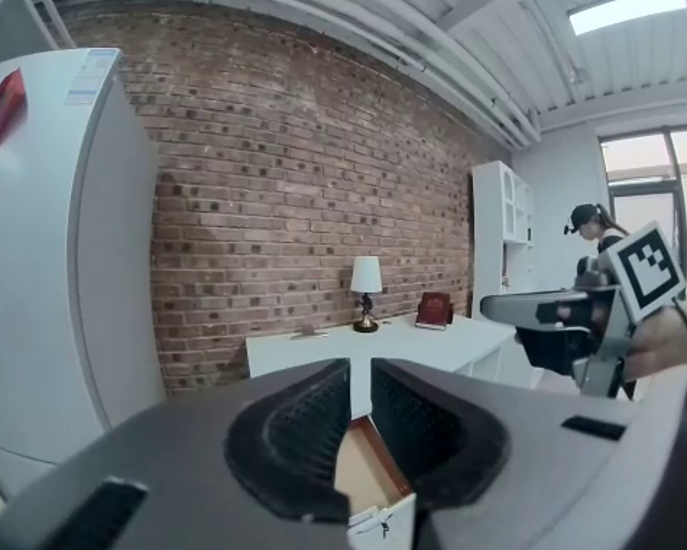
[request] From the camera, how far is the spot at pixel (363, 238) (m)? Answer in JSON.
[reply] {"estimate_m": 1.19}
[request] dist the spot at pixel (498, 255) to the spot at pixel (491, 126) (m)? Answer in JSON.
[reply] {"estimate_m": 1.56}
[request] Estimate the real-world distance between the spot at pixel (407, 161) and the spot at pixel (444, 226). Give it in m. Answer in JSON.
[reply] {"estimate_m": 0.57}
[request] is the spot at pixel (522, 356) further away than 3 m from cam
Answer in JSON.
[reply] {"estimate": false}
[request] Which sits closer to the camera, the spot at pixel (498, 255) or the spot at pixel (365, 401), in this frame? Answer in JSON.
[reply] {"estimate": "spot at pixel (365, 401)"}
